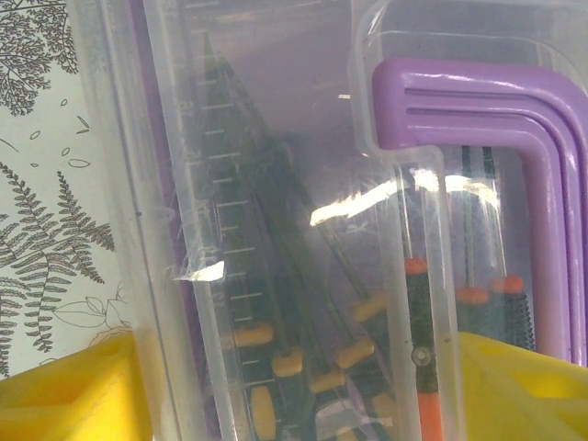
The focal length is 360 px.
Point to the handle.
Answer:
[479,101]

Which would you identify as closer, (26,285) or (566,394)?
(566,394)

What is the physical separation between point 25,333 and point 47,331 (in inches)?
0.40

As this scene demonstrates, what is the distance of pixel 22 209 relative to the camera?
0.179 meters

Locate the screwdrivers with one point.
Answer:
[419,350]

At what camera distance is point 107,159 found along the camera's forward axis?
184 mm

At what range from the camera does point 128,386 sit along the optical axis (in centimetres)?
7.9

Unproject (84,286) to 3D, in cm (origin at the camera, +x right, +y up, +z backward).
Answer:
(-11.2, -3.5, -18.8)

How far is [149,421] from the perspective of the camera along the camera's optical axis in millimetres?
90

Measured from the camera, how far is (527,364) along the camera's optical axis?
0.071 metres

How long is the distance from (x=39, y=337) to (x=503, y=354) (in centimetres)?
21.2

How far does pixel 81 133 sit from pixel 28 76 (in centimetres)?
3.5

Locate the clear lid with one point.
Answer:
(276, 138)

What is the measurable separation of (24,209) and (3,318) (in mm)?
57

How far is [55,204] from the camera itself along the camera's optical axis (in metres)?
0.182

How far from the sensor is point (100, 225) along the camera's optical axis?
18.6 cm

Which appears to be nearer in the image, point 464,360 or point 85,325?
point 464,360

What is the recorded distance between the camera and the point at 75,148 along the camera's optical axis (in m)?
0.182

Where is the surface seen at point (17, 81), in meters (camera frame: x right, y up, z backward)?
(-0.137, 0.069, -0.174)
